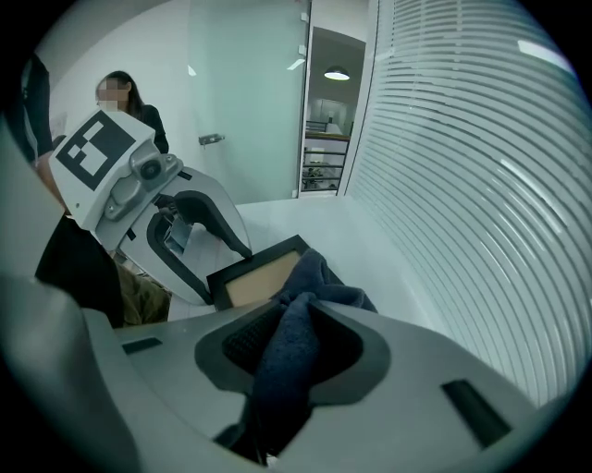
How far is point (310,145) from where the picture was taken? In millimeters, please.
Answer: Point (310,145) sits about 1711mm away.
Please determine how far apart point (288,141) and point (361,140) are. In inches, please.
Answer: Roughly 38.0in.
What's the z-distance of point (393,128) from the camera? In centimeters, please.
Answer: I'd say 30.5cm.
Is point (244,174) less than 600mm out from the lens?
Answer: No.
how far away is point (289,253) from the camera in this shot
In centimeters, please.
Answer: Close to 15.1cm.
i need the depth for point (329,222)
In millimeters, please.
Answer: Roughly 214mm.
